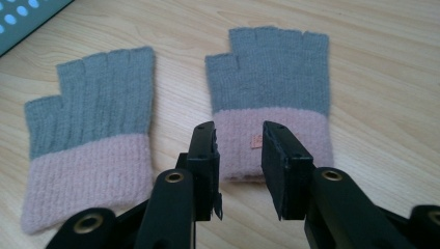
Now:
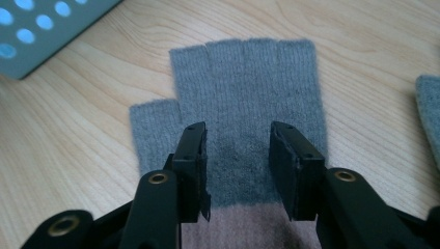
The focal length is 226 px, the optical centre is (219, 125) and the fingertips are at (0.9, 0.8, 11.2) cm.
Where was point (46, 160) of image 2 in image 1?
out of view
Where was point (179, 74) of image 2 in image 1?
[62, 79]
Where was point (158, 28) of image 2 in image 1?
[52, 53]
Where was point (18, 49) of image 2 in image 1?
out of view
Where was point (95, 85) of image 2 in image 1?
[3, 97]
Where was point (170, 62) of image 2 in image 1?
[57, 73]
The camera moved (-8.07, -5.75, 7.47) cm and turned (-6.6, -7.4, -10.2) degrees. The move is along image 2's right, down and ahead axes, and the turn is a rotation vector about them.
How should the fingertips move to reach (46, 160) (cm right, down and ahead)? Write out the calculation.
In image 1: out of view, so can't triangulate
Estimated depth ~ 13.4 cm
Right of the camera = (x - centre x) * depth / focal length = (46 - 219) * 13.4 / 226 = -10.3 cm
Down from the camera = (y - centre y) * depth / focal length = (160 - 125) * 13.4 / 226 = 2.1 cm
From the fingertips = (right, down, depth) - fingertips = (-10.3, 2.1, 13.4) - (0.9, 0.8, 11.2) = (-11.2, 1.3, 2.2) cm
Is that point where the fingertips would close? no
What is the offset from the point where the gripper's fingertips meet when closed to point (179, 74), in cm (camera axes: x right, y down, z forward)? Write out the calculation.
In image 1: (62, 79)
Lens distortion: small
Corrected for the turn = (62, 79) rotated by (6.6, 7.4, 10.2) degrees = (109, 32)
Disparity in x = 109 - 179 = -70 px
Pixels from centre = 109 - 219 = -110 px
Depth = (focal length * move right - pixels from centre * move ahead) / disparity = (226 * (-8.07) - (-110) * 7.47) / (-70) = (-1823.82 - (-821.7)) / (-70) = -1002.12 / (-70) = 14.3 cm
Right of the camera = (x - centre x) * depth / focal length = (179 - 219) * 14.3 / 226 = -2.5 cm
Down from the camera = (y - centre y) * depth / focal length = (74 - 125) * 14.3 / 226 = -3.2 cm
From the fingertips = (right, down, depth) - fingertips = (-2.5, -3.2, 14.3) - (0.9, 0.8, 11.2) = (-3.4, -4.0, 3.1) cm
Is that point where the fingertips would close? no
